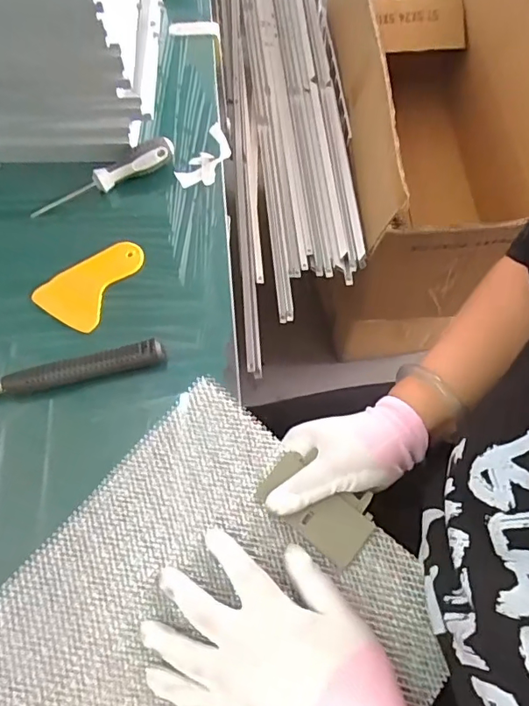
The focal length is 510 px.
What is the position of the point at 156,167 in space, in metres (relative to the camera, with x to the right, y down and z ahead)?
(-0.113, -0.193, 0.532)

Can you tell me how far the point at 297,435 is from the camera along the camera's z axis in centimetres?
41.2

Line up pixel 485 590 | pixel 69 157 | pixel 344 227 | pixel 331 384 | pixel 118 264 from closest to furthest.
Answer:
pixel 485 590
pixel 118 264
pixel 69 157
pixel 344 227
pixel 331 384

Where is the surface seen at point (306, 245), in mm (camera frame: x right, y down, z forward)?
(59, -149, 707)

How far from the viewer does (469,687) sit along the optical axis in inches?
10.11

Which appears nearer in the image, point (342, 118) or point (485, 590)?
point (485, 590)

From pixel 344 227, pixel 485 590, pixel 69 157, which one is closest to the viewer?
pixel 485 590

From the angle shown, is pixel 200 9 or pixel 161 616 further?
pixel 200 9

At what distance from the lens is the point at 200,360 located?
961 mm

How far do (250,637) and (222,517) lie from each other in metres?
0.09

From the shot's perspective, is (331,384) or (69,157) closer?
(69,157)

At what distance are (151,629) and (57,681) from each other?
7.4 centimetres

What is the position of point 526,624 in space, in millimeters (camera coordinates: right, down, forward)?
(116, 120, 227)

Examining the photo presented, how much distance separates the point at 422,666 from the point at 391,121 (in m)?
0.59

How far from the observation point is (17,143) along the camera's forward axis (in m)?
0.53

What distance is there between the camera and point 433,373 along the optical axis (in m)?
0.41

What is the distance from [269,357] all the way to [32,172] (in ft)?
2.48

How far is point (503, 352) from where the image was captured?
0.40m

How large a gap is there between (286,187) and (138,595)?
1.895ft

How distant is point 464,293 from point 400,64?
1.525ft

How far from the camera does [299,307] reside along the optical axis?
1179mm

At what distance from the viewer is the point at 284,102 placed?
809 millimetres

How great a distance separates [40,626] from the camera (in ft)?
1.19
